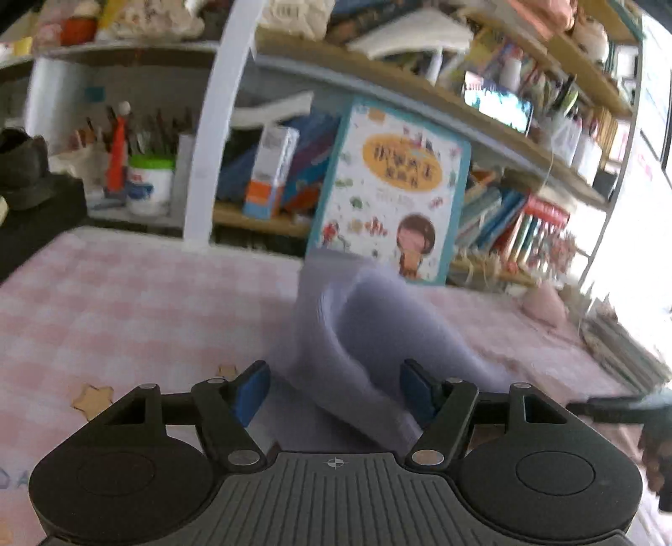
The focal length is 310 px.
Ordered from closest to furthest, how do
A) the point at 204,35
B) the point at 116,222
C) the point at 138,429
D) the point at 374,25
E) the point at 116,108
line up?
the point at 138,429 → the point at 204,35 → the point at 374,25 → the point at 116,222 → the point at 116,108

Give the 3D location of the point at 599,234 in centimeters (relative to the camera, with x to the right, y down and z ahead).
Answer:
(72.7, -15.2, 63.4)

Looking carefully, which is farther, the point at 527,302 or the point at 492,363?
the point at 527,302

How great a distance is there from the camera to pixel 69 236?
0.32 m

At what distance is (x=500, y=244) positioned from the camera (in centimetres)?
66.8

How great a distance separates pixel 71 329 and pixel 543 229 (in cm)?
91.4

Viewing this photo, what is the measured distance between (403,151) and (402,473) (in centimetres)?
50.9

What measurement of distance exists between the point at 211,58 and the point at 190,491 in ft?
1.96

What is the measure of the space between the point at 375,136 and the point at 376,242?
17.5 centimetres

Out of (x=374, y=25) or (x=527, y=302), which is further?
(x=527, y=302)

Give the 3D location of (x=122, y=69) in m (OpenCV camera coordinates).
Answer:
(-0.509, -0.519, 0.469)

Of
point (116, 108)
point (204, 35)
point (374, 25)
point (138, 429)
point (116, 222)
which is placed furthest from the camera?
point (116, 108)

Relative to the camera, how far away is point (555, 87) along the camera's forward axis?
1.434ft

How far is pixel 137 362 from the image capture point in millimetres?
209

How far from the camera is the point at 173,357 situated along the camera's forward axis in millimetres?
229

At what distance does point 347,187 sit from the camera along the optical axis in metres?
0.47

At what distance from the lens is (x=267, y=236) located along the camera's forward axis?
0.53m

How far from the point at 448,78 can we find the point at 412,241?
0.33 m

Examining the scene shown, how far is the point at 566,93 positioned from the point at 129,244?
0.82 metres

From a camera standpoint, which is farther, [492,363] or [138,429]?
[492,363]

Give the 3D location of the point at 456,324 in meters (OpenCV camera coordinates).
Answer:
(0.173, 0.051, 0.431)

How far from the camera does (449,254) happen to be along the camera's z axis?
0.52 m

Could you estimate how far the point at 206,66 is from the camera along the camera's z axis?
19.32 inches
